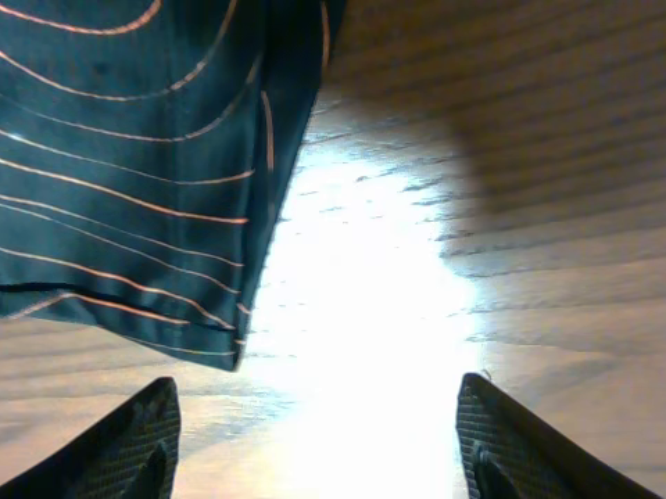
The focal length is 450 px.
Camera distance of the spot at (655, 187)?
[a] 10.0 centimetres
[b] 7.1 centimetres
a
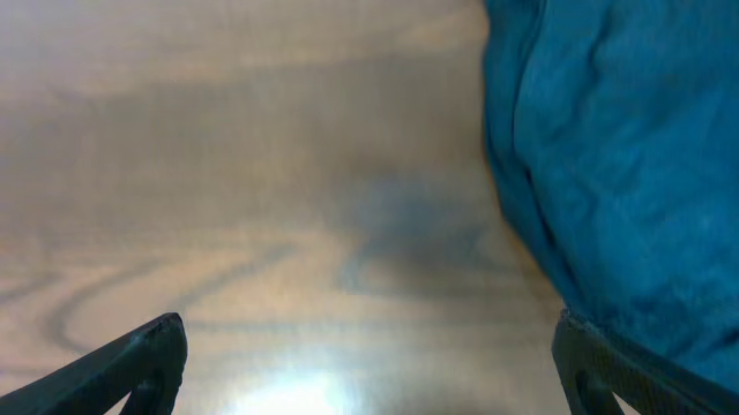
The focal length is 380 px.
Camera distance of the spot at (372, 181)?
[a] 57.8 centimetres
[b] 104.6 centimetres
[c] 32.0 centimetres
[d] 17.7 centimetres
c
